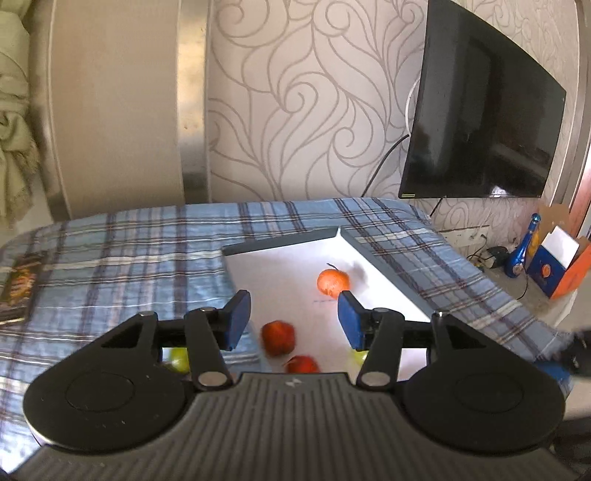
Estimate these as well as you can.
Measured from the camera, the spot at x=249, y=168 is 595 millimeters away.
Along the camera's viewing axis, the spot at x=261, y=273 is 341 millimeters out.
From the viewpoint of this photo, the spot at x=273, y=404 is 53 millimeters away.
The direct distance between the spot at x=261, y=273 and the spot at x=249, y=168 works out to 324 millimeters.
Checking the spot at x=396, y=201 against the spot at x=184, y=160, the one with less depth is the spot at x=184, y=160.
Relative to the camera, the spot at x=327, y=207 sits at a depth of 513 millimeters.
